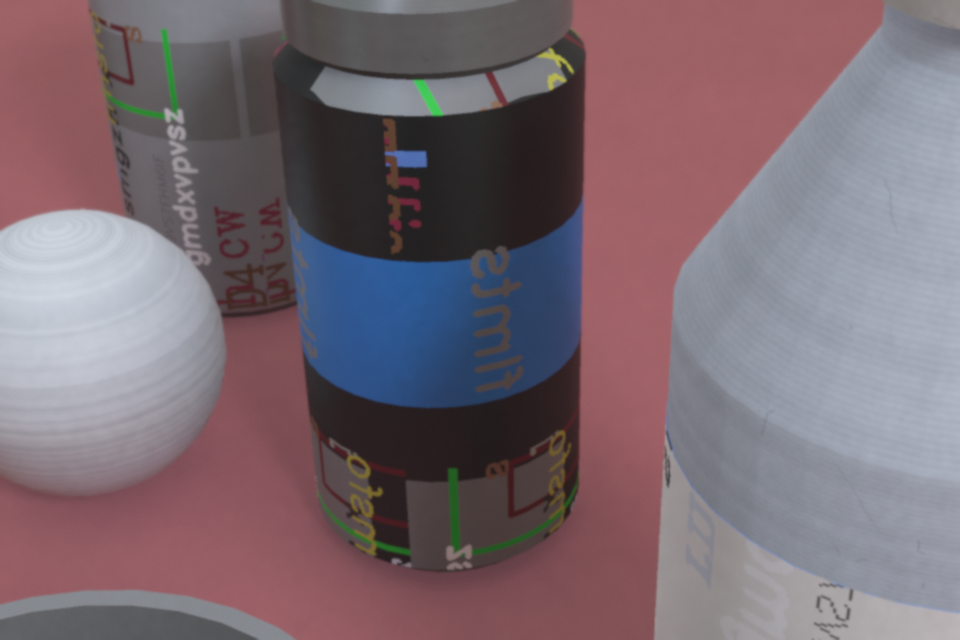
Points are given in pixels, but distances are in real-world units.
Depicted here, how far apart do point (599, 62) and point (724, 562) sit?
1.381 ft

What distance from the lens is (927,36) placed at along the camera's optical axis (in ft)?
0.495

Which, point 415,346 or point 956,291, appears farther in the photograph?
point 415,346

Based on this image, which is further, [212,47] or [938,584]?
[212,47]

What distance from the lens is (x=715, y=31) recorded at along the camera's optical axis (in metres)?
0.600

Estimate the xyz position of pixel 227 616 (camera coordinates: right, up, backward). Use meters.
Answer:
(-0.034, -0.039, -0.193)

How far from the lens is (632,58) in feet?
1.893

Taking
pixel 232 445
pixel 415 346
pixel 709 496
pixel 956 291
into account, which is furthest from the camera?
pixel 232 445

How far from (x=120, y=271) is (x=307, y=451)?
0.072m

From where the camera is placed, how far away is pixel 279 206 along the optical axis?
1.305 feet

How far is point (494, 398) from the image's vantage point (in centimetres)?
29.3

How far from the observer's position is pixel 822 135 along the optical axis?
163mm

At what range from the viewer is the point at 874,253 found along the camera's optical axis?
6.04 inches

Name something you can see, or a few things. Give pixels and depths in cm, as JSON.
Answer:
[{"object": "ball", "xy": [101, 353], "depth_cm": 30.9}]

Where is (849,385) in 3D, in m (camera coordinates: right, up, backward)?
(0.039, -0.007, -0.154)

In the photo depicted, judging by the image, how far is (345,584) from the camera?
31.9cm
